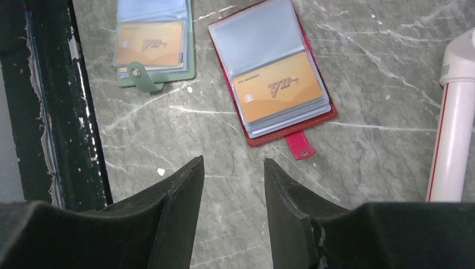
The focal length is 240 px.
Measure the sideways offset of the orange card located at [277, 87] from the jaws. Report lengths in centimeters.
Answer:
right 4.4 cm
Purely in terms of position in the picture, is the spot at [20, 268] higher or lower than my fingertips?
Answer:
lower
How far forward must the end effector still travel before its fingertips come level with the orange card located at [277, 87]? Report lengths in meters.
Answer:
around 0.127 m
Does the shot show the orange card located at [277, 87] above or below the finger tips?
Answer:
above
